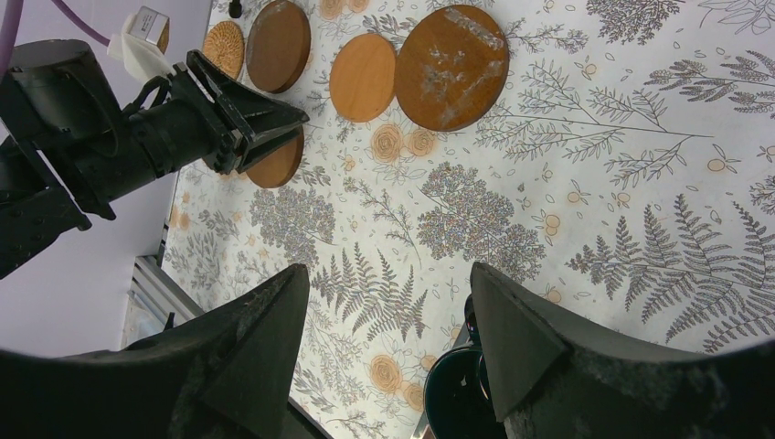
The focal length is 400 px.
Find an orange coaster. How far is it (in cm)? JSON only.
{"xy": [364, 63], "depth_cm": 40.7}
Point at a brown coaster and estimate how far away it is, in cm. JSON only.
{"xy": [453, 57], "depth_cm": 34.6}
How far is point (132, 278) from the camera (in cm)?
73.7
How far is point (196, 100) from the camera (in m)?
0.35
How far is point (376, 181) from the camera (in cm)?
41.1
